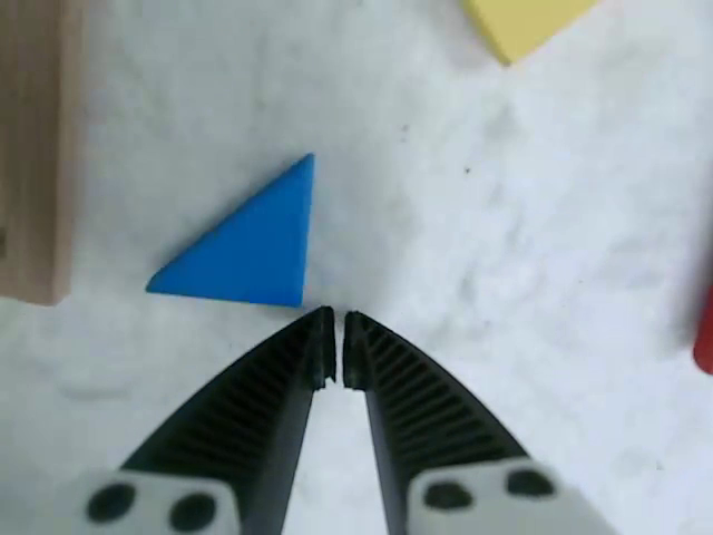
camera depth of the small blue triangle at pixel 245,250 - 0.117 m
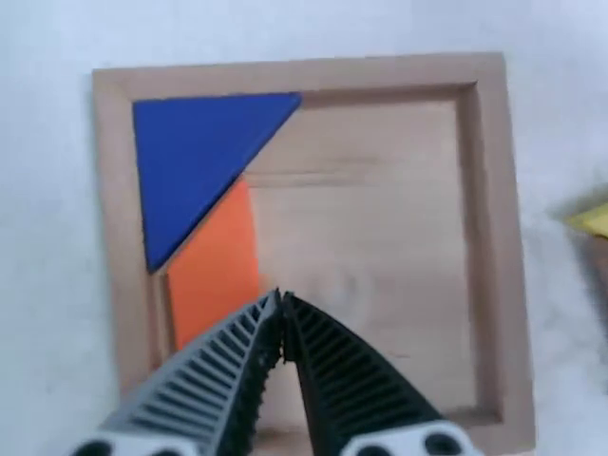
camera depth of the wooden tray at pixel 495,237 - 0.136 m
